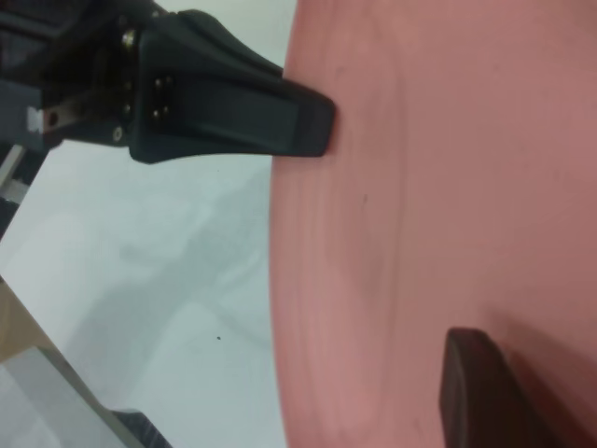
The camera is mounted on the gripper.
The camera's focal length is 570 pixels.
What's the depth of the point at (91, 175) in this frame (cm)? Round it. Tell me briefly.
Along the camera's viewing axis, the point at (91, 175) is 70 cm out.
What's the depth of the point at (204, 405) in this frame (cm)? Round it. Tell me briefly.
Along the camera's viewing axis, the point at (204, 405) is 44 cm out.
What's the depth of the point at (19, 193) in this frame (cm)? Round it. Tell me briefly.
Along the camera's viewing axis, the point at (19, 193) is 81 cm out.
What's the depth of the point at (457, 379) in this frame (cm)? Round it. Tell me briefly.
Along the camera's viewing axis, the point at (457, 379) is 11 cm out.
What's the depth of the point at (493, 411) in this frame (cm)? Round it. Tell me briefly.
Along the camera's viewing axis, the point at (493, 411) is 9 cm out.
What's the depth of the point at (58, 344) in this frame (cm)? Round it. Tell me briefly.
Along the camera's viewing axis, the point at (58, 344) is 60 cm out.
